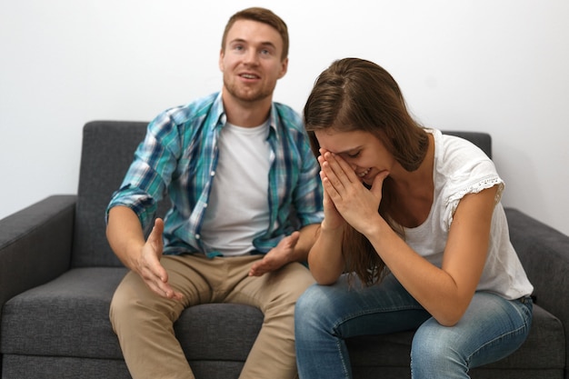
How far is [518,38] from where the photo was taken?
8.84 ft

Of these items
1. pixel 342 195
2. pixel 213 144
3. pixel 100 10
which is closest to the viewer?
pixel 342 195

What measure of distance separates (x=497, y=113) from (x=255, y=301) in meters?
1.24

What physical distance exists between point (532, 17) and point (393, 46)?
0.51m

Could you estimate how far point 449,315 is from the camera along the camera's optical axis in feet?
5.07

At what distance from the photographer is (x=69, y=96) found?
2.74 metres

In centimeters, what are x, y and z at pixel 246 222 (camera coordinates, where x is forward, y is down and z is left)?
(227, 10, 11)

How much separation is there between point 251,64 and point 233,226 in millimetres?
490

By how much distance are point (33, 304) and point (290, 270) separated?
0.70 meters

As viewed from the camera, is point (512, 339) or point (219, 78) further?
point (219, 78)

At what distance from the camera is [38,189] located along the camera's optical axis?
280 cm

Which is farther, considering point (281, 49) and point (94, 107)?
point (94, 107)

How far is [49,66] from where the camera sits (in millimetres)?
2730

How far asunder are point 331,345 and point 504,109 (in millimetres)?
1377

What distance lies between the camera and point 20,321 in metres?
1.98

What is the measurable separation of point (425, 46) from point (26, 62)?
145 cm

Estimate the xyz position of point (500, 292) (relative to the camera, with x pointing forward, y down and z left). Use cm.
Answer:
(171, 24, -49)

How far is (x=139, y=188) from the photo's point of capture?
83.9 inches

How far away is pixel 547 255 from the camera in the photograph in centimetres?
212

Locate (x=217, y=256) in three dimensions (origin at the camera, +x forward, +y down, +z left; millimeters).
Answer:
(2230, 201, 199)

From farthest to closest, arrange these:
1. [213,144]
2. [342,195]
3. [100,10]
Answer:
[100,10], [213,144], [342,195]

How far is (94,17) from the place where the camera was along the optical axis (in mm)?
2699

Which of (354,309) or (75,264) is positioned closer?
(354,309)
